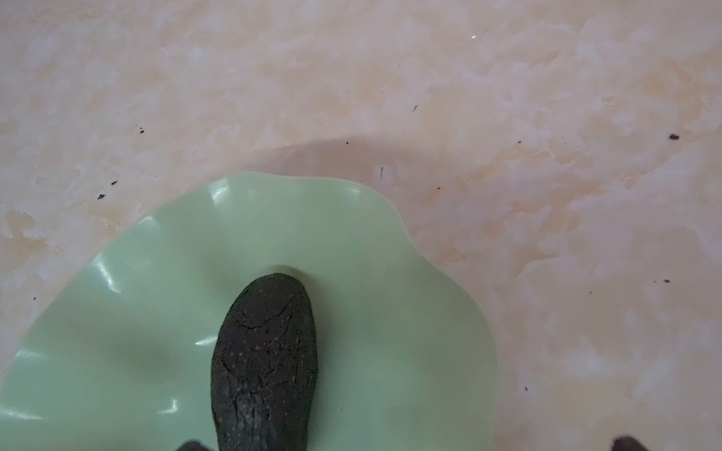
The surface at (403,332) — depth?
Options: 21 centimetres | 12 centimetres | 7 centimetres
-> 21 centimetres
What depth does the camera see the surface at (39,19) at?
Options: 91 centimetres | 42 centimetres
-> 42 centimetres
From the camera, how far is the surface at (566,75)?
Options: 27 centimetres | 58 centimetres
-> 27 centimetres
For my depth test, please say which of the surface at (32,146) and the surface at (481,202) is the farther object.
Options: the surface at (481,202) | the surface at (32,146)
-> the surface at (32,146)
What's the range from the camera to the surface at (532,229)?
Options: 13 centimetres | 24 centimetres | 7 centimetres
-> 24 centimetres
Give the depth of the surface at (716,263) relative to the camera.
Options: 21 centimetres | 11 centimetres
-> 21 centimetres
